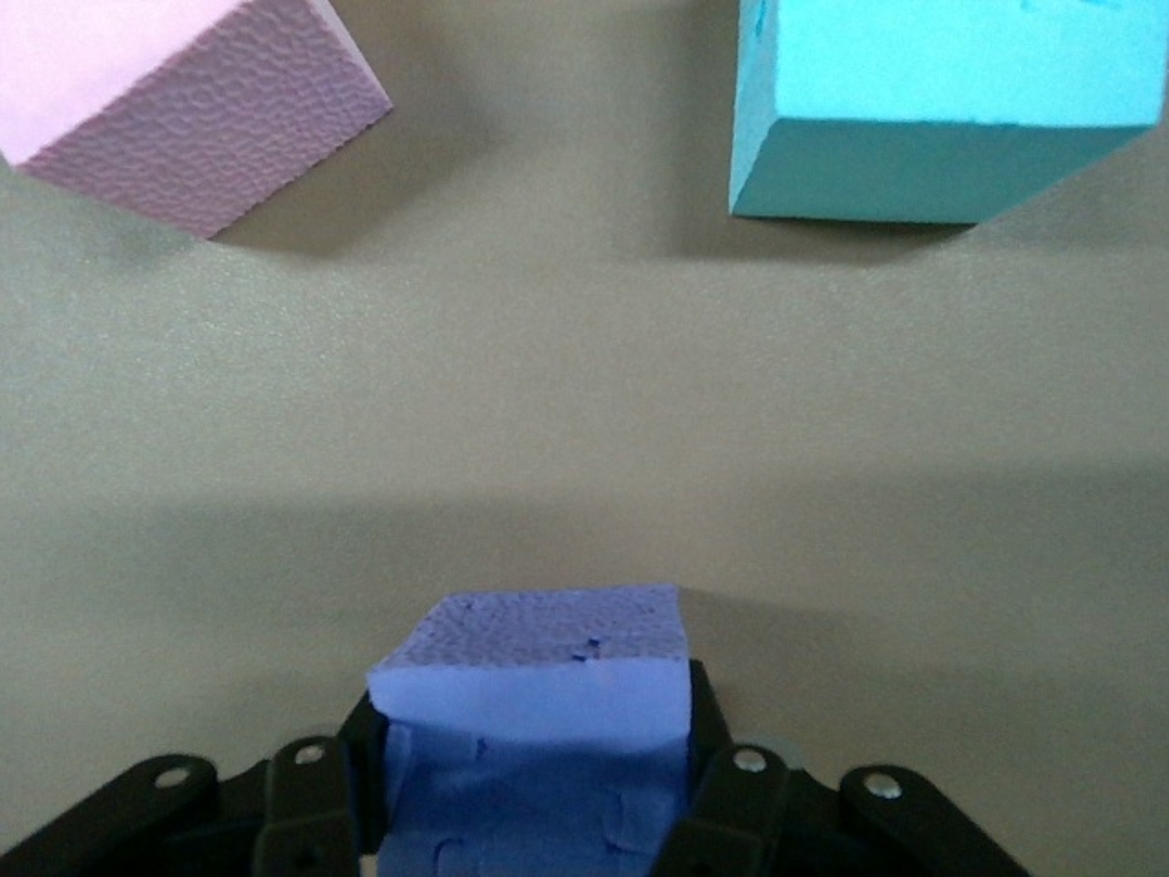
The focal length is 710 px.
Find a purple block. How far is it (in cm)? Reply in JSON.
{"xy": [537, 704], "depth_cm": 12.3}
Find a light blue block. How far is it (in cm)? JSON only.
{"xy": [886, 110], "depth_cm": 11.3}
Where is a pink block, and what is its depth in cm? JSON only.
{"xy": [176, 110], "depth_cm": 13.2}
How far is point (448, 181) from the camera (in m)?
0.177
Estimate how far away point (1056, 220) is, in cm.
16.8
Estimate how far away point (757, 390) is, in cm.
17.5
